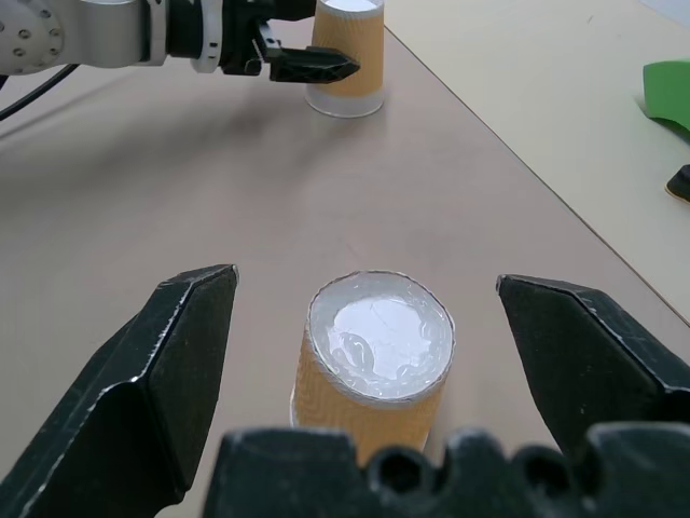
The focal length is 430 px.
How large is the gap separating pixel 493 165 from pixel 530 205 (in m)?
0.049

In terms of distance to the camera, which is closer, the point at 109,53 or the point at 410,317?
the point at 410,317

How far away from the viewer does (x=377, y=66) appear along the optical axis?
0.348m

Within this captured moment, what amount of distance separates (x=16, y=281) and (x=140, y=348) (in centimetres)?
23.8

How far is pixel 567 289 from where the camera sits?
0.256ft

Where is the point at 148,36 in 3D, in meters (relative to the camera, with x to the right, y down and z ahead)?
(-0.126, -0.146, 0.282)

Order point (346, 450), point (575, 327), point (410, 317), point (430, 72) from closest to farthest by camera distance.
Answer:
point (346, 450) < point (575, 327) < point (410, 317) < point (430, 72)

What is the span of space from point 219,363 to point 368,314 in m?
0.080

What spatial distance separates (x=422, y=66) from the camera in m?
0.451

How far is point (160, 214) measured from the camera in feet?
0.934

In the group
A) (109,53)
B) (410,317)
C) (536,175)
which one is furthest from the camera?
(536,175)

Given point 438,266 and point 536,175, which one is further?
point 536,175

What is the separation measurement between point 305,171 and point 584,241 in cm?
21.0

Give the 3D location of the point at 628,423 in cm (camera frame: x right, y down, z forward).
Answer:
(4.3, 2.5, 6.3)

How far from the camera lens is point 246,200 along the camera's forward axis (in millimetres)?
301

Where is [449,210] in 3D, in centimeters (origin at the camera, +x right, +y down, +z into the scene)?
(8.1, -3.3, 31.2)

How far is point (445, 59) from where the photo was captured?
0.465 m

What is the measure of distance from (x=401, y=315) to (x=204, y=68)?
0.246 m

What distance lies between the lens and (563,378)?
0.077m

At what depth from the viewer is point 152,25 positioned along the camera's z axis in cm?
27.5

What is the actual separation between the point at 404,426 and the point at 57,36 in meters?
0.295

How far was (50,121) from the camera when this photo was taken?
332 millimetres

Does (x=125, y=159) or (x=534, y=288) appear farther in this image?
(x=125, y=159)
